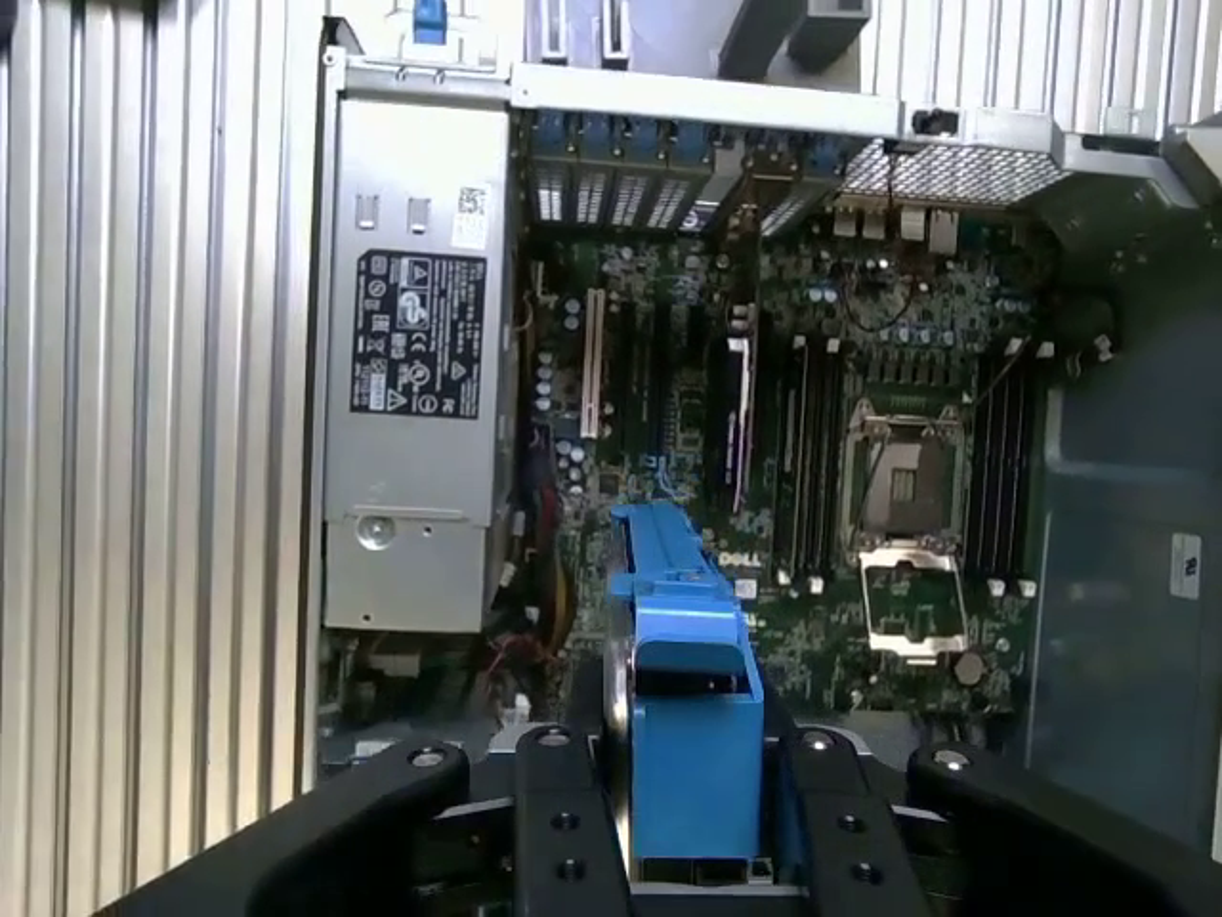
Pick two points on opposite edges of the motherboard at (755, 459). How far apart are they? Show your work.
Actual size ≈ 30.9 cm
Endpoints: (530, 446), (1031, 475)
Apparent size = sqrt((1031 - 530)^2 + (475 - 446)^2) = 502 px
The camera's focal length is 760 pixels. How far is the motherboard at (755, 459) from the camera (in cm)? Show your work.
Depth = focal length * actual size / apparent size = 760 * 30.9 / 502 = 46.8 cm
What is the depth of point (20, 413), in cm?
44.0
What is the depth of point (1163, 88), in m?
0.49
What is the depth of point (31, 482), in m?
0.44
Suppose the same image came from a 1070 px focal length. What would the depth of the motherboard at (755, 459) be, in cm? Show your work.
Depth = focal length * actual size / apparent size = 1070 * 30.9 / 502 = 65.9 cm
